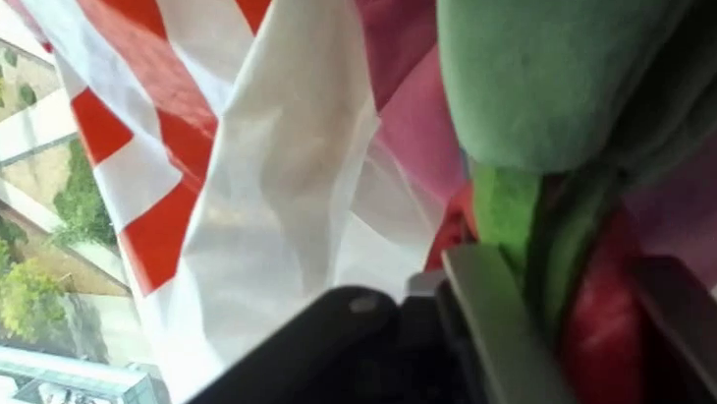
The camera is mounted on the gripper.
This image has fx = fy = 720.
<question>Which of these two is further from the camera: pixel column 531, row 63, pixel column 283, row 194?</question>
<answer>Pixel column 283, row 194.</answer>
<question>Which of these two is further from the camera: pixel column 302, row 178, pixel column 358, row 290?</question>
<answer>Pixel column 302, row 178.</answer>
<question>Which of these two is further from the camera: pixel column 649, row 124, pixel column 203, row 11?</question>
<answer>Pixel column 203, row 11.</answer>
<question>Where along the depth axis is pixel column 196, row 70, counting from the camera? Roughly is fine. Don't use digits.</question>
<answer>Nineteen centimetres.</answer>
